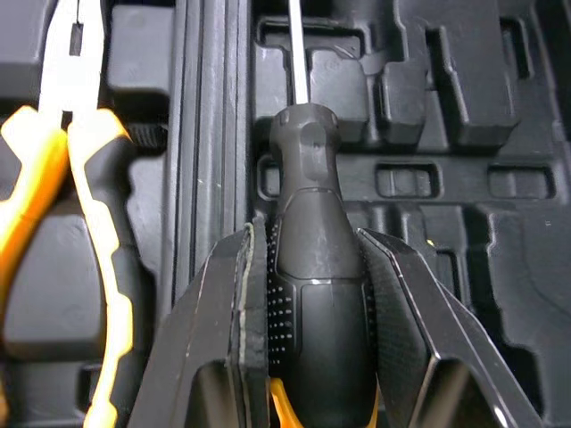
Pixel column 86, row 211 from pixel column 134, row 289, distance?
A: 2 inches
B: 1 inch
B: 1 inch
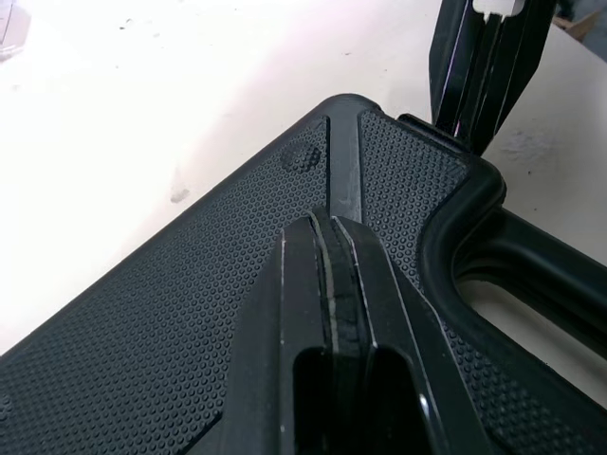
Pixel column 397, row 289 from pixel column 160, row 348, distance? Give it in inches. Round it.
3 inches
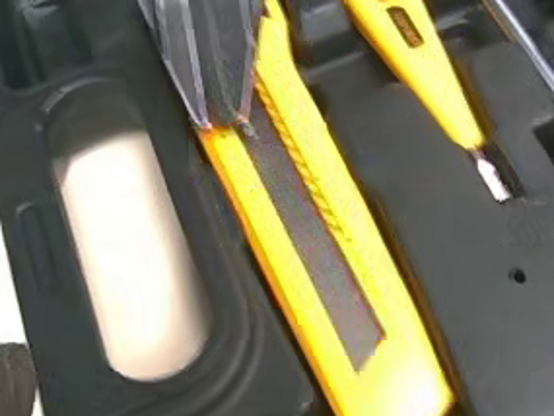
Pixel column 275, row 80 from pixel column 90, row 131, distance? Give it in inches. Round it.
2 inches
